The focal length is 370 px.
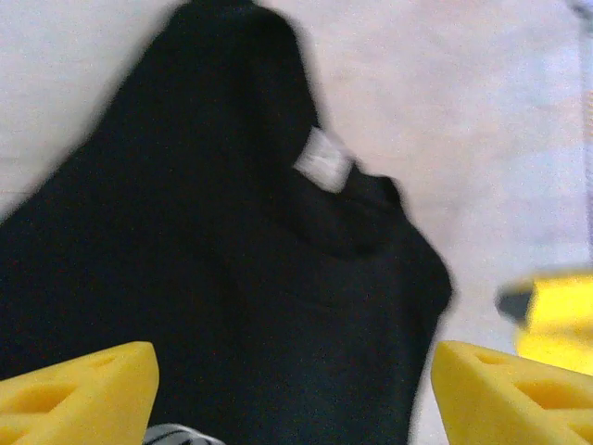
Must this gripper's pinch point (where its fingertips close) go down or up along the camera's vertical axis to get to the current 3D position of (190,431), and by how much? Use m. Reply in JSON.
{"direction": "down", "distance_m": 0.057}

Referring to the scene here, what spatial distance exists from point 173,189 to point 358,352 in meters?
0.141

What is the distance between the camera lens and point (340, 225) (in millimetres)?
219

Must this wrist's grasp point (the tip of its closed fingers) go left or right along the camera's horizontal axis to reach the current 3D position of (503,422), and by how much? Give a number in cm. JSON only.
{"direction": "right", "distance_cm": 3.7}

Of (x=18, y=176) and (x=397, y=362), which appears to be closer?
(x=18, y=176)

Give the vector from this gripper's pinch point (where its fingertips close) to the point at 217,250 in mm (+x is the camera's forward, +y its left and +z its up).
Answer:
(83, 36, 22)

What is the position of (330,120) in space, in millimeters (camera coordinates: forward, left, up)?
(246, -26, 69)

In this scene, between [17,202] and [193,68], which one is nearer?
[17,202]

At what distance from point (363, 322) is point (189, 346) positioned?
0.345 feet

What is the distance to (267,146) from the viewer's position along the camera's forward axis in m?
0.194

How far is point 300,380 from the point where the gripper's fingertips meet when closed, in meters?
0.111

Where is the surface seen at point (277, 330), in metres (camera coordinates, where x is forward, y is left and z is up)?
(0.186, 0.007, -0.055)

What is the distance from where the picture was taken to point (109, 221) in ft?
0.510

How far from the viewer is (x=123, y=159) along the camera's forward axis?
159 millimetres

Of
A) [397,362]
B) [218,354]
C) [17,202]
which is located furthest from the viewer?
[397,362]

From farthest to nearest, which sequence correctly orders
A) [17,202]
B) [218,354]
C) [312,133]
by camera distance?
[312,133]
[218,354]
[17,202]

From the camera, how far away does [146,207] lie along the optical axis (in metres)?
0.162

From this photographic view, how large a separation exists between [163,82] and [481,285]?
331 millimetres

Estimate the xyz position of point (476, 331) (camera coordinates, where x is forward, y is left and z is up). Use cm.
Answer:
(34.4, -17.7, -10.3)

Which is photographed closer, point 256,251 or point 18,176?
point 18,176

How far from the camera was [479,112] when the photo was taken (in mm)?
368

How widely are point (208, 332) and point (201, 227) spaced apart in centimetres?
5.0

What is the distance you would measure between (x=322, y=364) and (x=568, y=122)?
546 mm

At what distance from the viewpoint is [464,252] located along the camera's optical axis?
1.111ft

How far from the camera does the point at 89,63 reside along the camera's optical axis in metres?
0.162

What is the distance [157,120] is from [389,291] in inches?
6.61

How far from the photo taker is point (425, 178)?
30.7 cm
